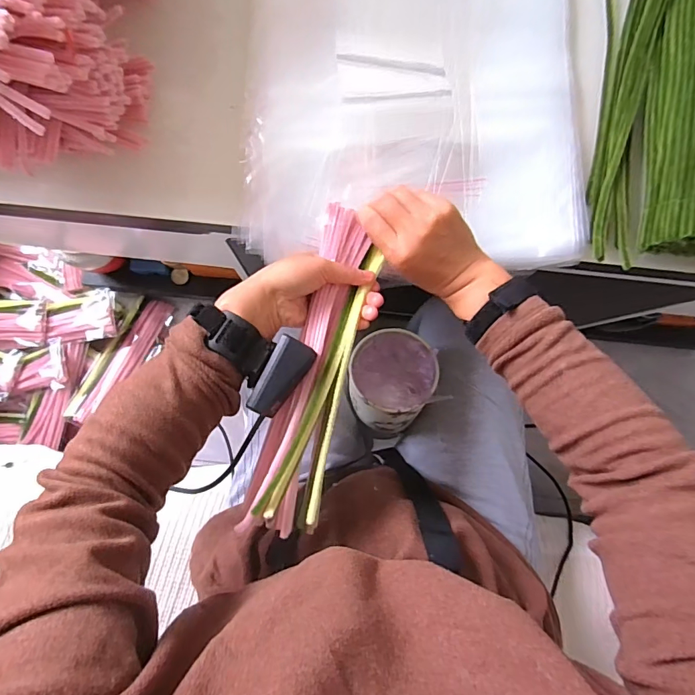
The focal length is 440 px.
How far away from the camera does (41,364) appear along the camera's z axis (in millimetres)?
851

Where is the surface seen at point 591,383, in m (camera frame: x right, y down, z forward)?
(0.177, 0.027, 0.332)

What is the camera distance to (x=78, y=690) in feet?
0.615

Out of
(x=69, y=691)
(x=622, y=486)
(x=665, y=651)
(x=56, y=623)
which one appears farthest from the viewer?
(x=622, y=486)

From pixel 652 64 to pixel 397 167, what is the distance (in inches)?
10.41

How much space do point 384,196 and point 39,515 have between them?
34.2cm

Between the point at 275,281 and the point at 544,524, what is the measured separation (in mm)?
580

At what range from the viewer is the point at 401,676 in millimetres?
243

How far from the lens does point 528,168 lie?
0.445m

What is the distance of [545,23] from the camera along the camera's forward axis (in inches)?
18.32

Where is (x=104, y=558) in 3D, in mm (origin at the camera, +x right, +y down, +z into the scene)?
(-144, 125, 244)

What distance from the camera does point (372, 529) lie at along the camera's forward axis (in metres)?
0.399

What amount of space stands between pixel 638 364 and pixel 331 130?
101.4 cm

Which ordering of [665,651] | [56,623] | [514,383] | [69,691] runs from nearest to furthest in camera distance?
[69,691]
[56,623]
[665,651]
[514,383]

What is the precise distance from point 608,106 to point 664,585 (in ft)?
1.457

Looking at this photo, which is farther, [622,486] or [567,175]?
[567,175]

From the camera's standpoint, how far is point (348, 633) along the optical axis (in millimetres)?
242

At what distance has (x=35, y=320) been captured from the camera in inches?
33.73

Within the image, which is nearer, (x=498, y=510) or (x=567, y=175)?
(x=567, y=175)

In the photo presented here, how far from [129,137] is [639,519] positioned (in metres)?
0.528

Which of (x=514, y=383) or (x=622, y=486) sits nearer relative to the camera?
(x=622, y=486)

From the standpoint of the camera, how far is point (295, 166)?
1.420ft

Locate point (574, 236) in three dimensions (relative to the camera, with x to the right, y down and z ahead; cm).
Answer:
(21.5, -10.5, 43.8)
